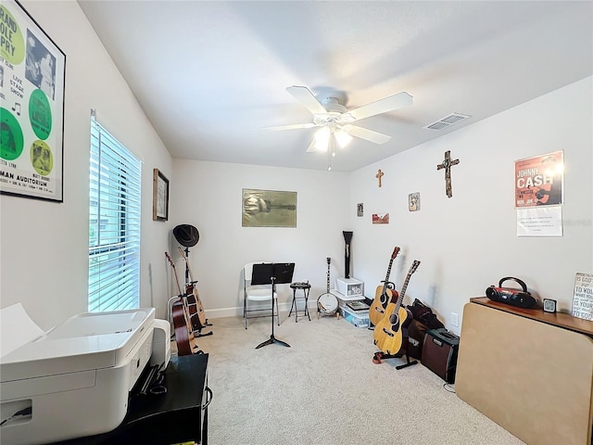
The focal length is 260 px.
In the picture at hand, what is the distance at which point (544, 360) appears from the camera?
5.42 feet

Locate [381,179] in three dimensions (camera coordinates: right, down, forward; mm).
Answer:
(1231, -625, 3799)

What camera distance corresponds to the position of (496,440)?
1674 millimetres

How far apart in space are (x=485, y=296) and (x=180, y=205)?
3.79 m

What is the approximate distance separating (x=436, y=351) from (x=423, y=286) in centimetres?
77

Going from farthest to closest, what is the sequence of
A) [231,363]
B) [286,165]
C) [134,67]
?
[286,165]
[231,363]
[134,67]

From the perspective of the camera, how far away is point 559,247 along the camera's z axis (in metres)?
1.86

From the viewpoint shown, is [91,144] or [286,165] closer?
[91,144]

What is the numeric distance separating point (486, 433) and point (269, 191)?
11.6 feet

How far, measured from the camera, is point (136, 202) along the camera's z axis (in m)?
2.12

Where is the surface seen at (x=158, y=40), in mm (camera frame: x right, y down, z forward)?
(-712, -942, 1354)

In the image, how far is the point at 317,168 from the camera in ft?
14.2

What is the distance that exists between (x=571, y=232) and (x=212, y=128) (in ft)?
9.84

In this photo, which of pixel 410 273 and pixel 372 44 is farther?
pixel 410 273

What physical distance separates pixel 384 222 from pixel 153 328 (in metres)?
3.24

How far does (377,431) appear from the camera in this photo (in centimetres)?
173

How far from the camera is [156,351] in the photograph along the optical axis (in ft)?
3.58

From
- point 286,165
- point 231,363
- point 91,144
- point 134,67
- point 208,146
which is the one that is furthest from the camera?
point 286,165

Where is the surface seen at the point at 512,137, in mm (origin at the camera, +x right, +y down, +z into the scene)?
(1779, -697, 2152)

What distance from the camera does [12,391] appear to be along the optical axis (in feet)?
2.05

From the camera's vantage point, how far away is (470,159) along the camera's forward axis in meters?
2.51

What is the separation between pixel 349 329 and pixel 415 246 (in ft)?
4.56
